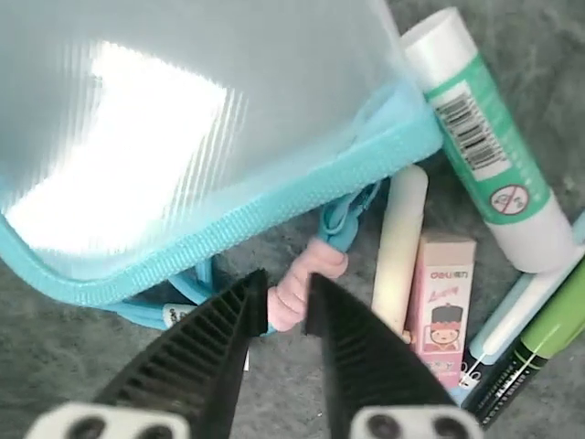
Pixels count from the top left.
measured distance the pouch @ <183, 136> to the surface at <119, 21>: 35 millimetres
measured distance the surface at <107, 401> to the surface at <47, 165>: 86 millimetres
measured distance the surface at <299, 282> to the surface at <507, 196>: 68 millimetres
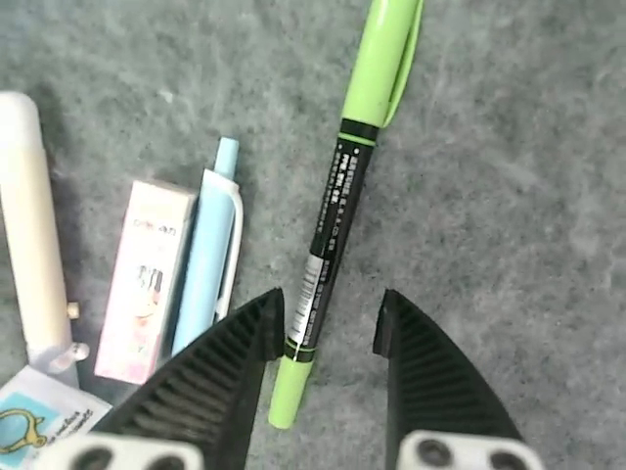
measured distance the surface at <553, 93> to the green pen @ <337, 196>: 72 millimetres
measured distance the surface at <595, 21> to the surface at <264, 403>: 157 millimetres
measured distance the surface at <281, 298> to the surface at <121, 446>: 63 millimetres
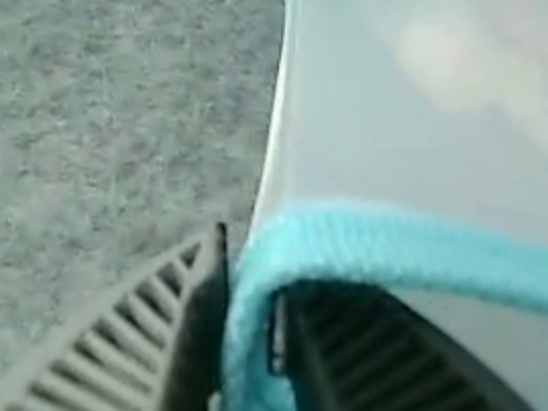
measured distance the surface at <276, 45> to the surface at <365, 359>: 180 millimetres
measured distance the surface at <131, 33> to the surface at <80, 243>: 72 millimetres
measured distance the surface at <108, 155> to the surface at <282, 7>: 75 millimetres
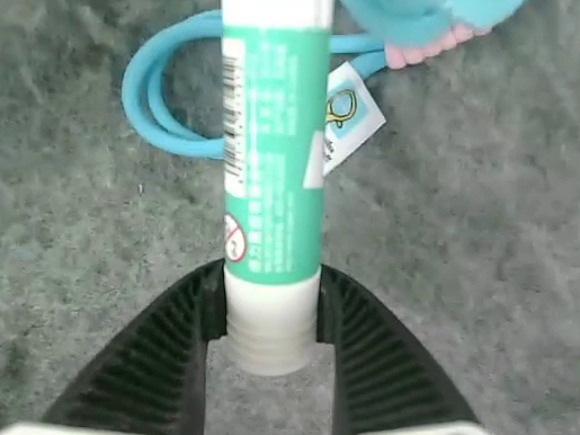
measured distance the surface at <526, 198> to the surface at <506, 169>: 14 millimetres
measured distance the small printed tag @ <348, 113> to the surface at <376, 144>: 16 millimetres
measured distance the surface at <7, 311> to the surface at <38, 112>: 71 millimetres
